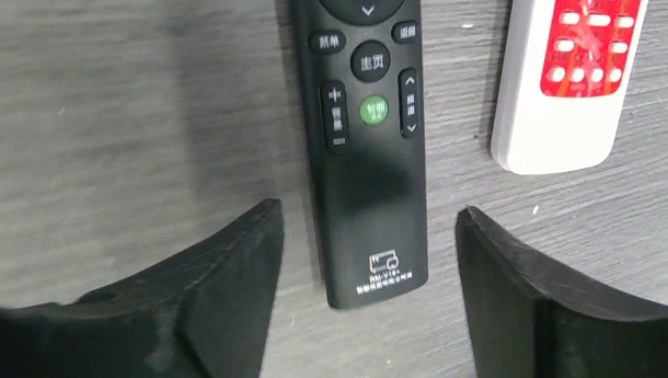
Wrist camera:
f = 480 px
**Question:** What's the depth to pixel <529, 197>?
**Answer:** I'd estimate 20.0 cm.

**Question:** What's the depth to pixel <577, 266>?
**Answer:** I'd estimate 23.0 cm.

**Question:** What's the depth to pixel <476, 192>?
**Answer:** I'd estimate 18.9 cm.

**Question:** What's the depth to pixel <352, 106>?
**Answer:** I'd estimate 14.0 cm.

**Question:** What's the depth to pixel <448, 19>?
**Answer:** I'd estimate 15.6 cm.

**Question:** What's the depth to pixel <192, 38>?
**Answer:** I'd estimate 13.3 cm.

